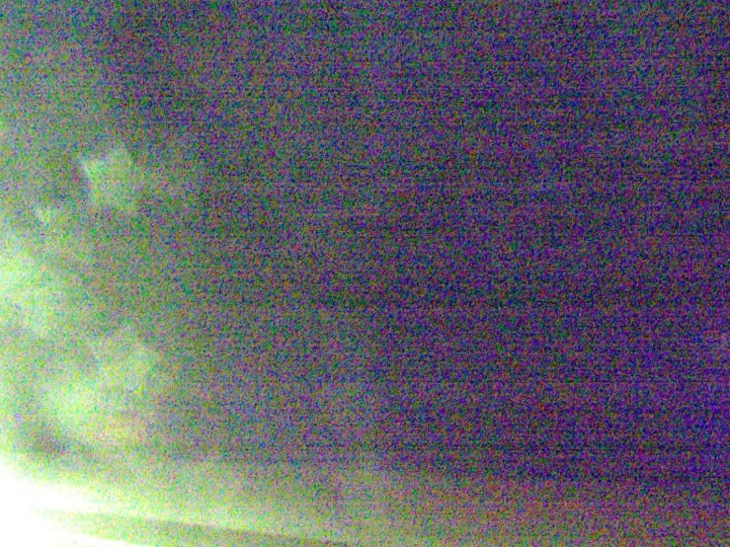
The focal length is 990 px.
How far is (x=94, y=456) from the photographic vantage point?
1087cm

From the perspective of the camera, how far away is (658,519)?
6197 millimetres

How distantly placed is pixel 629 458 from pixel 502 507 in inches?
42.6

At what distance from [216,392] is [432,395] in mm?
3433

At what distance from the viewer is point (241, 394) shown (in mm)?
12344

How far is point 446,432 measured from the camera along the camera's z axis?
9.54m

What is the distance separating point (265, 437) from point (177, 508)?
4.85ft

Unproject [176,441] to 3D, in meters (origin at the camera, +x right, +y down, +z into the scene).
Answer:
(-2.33, 2.03, 12.10)

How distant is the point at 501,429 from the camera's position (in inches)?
362

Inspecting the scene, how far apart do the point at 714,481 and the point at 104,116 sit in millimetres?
5309

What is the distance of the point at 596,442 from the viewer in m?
7.91

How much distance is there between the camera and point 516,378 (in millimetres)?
9786

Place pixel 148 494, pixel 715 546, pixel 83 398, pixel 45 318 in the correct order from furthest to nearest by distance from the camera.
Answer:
pixel 83 398
pixel 148 494
pixel 715 546
pixel 45 318

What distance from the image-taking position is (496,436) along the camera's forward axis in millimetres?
8948

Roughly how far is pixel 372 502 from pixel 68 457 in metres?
5.17

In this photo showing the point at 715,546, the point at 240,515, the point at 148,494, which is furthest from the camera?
the point at 148,494

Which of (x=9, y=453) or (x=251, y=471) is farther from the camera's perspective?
(x=9, y=453)

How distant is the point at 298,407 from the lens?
11.6 metres

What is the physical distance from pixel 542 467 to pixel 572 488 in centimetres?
75

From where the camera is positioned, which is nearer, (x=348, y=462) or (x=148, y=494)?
(x=348, y=462)

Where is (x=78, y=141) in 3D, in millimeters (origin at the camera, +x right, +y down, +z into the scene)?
(-564, -246, 2011)

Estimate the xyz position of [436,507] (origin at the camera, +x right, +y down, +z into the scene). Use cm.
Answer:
(54, 175, 743)

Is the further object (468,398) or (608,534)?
(468,398)
